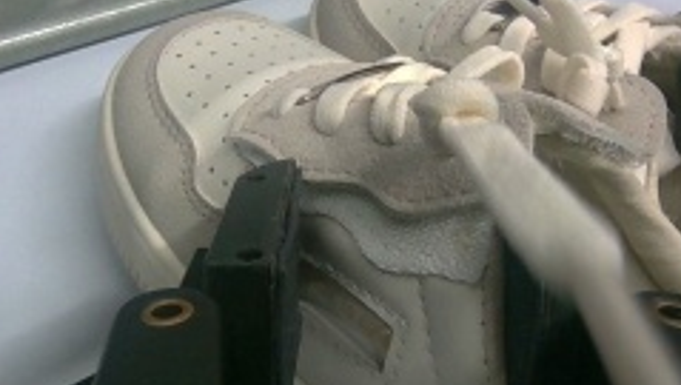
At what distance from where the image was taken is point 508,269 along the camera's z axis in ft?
0.280

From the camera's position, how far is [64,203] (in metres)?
0.152

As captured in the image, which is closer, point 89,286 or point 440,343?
point 440,343

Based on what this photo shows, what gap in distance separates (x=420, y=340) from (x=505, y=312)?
0.013 m

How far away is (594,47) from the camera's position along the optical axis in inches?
5.24

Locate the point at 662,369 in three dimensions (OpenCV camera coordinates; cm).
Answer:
(3.3, 1.8, 6.3)

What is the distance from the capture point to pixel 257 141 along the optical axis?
116mm

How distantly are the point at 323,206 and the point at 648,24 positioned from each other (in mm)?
96

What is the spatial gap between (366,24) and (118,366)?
5.19 inches

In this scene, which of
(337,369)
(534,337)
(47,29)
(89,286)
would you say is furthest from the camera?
(47,29)

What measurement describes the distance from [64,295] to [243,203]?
7.2 centimetres

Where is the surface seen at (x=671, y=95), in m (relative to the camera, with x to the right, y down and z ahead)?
(0.076, -0.022, 0.143)

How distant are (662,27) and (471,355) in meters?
0.103

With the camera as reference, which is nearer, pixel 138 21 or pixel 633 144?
pixel 633 144

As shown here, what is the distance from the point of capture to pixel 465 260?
0.291 ft

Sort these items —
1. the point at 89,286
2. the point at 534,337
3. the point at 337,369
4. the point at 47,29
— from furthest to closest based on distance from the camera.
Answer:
the point at 47,29, the point at 89,286, the point at 337,369, the point at 534,337

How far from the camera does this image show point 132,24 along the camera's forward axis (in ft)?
0.629

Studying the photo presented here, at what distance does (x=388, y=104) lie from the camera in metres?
0.102

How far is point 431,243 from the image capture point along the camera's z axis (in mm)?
91

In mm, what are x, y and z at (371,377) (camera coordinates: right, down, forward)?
(5, 28, 94)

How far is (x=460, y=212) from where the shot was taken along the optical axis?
91 millimetres

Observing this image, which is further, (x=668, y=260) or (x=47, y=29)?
(x=47, y=29)
